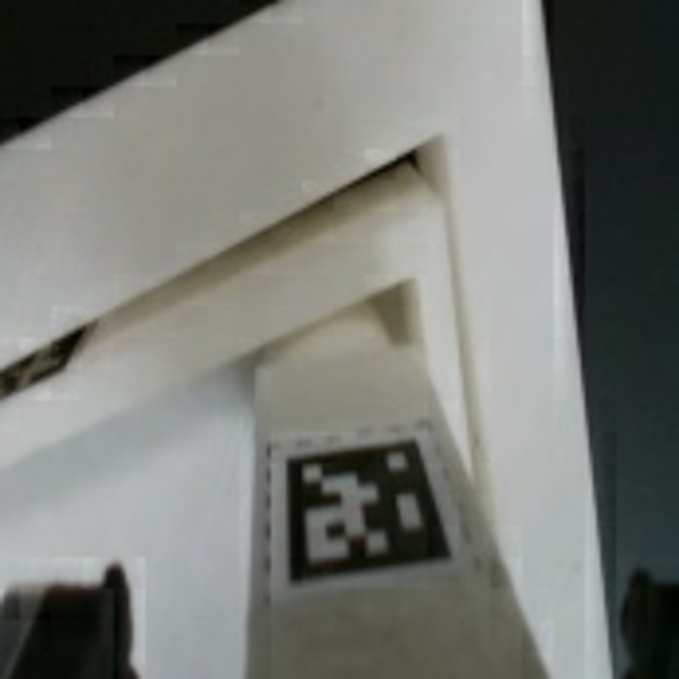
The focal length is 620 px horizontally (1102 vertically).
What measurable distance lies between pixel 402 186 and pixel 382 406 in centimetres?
2.5

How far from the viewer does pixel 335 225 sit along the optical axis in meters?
0.111

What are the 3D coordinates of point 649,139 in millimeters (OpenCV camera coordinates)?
(71, -26, 141)

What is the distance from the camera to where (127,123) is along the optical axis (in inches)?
4.02

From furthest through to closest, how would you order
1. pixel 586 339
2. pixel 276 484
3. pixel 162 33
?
pixel 586 339 → pixel 162 33 → pixel 276 484

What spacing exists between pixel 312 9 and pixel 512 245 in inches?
1.71

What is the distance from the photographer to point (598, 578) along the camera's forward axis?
12.9 cm

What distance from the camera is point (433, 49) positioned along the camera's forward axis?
0.347 ft

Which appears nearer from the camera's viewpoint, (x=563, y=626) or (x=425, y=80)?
(x=425, y=80)

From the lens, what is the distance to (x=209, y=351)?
0.363ft

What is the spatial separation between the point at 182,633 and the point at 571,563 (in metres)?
0.087

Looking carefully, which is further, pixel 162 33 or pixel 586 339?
pixel 586 339

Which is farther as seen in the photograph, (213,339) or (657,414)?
(657,414)

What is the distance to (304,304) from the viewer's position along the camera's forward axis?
0.110 m

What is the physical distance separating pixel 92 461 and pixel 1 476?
0.019 meters

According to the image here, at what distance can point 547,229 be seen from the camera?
11.4cm

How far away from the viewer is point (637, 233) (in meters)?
0.145

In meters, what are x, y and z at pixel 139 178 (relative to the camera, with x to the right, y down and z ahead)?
(-0.034, -0.015, 0.104)

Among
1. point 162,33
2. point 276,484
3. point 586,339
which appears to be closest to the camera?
point 276,484

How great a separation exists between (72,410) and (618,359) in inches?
4.76

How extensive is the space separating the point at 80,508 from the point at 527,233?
3.97 inches

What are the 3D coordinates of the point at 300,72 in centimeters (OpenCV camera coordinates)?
(-0.7, -2.5, 10.4)

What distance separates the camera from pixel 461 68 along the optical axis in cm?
10.7
